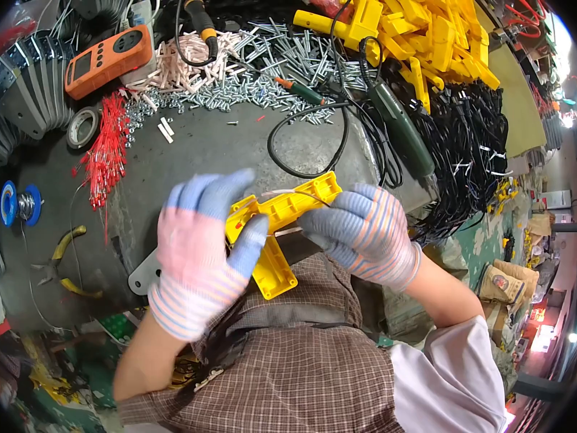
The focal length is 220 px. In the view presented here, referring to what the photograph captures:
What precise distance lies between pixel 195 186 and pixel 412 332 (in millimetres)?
697

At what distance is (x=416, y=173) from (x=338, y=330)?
306 mm

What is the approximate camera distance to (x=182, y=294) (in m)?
0.14

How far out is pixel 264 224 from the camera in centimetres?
18.3

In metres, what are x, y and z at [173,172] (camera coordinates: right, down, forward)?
(-0.137, -0.052, 0.236)

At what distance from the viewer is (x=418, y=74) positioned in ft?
0.91

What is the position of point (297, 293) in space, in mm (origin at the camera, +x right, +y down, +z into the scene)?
(15, 126, 349)

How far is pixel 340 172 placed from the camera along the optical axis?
12.10 inches

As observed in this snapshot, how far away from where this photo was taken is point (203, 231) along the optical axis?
0.473 ft

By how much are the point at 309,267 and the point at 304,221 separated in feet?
0.81

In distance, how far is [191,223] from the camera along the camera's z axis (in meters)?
0.15

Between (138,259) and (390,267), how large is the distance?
10.79 inches

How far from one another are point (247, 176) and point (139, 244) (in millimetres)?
167

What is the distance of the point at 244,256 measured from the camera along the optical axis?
0.550ft

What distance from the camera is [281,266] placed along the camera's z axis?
0.26m

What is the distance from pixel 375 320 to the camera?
67.9 centimetres

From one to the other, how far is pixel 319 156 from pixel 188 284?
0.759 feet

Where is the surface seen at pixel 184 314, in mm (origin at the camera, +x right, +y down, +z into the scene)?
(-79, 76, 145)
